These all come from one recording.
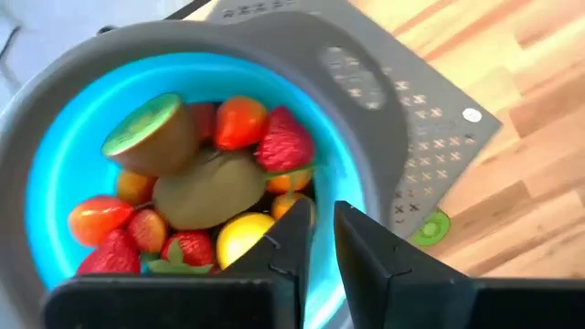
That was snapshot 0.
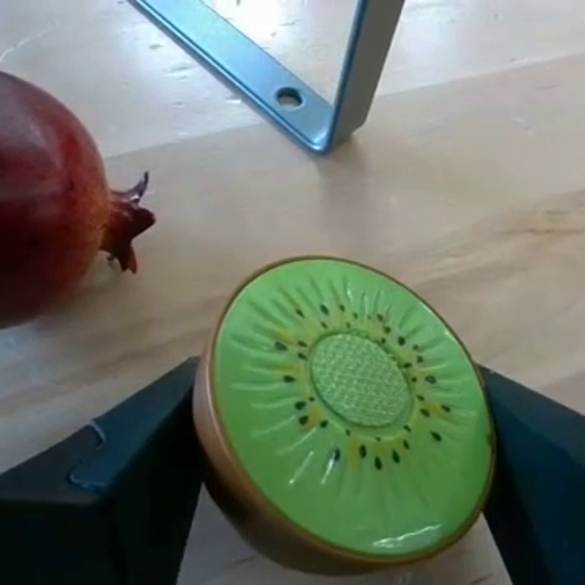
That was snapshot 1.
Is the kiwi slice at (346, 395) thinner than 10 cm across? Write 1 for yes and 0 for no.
1
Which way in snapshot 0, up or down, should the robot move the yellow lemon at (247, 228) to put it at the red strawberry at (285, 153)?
up
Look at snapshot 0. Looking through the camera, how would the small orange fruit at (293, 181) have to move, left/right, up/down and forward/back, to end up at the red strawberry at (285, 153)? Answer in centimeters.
left 0.5, up 1.7, back 2.2
